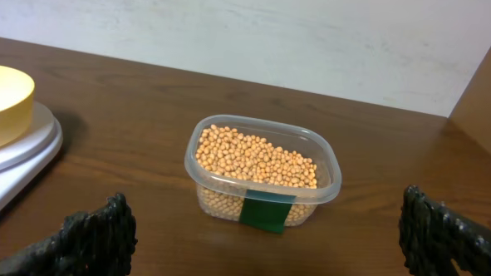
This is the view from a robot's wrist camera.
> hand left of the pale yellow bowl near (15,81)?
No
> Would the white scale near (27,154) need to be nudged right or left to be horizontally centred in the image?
right
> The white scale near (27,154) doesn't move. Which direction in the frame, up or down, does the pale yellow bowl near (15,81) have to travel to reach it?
down
